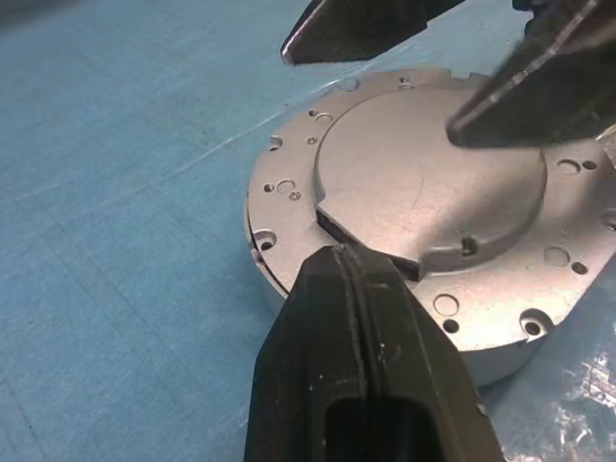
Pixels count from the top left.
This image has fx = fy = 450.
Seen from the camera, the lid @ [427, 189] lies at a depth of 11 cm.
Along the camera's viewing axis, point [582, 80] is 7 cm out.
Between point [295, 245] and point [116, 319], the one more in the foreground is point [295, 245].
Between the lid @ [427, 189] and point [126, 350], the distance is 10 cm.
